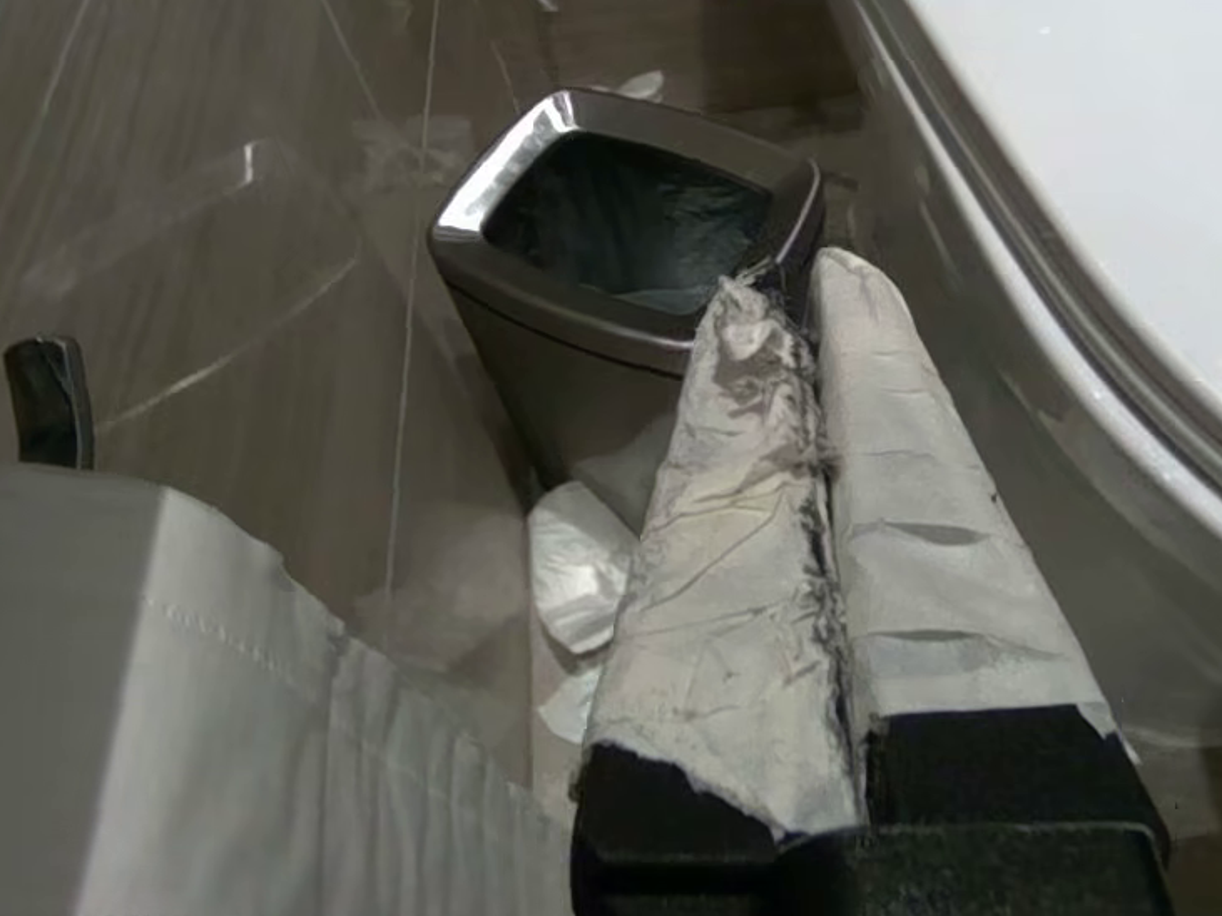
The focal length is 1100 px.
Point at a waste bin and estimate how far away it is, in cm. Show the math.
Pixel: (622, 201)
Opposite edges: (508, 408), (722, 126)
Span in pixels = √((722 - 508)² + (408 - 126)²) = 354 px
Actual span ≈ 25.5 cm
Depth = focal length × actual span / span in pixels = 1100 × 25.5 / 354 = 79.2 cm
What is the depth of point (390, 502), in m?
0.614
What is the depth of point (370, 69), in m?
0.705
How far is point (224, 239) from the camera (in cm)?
47.4
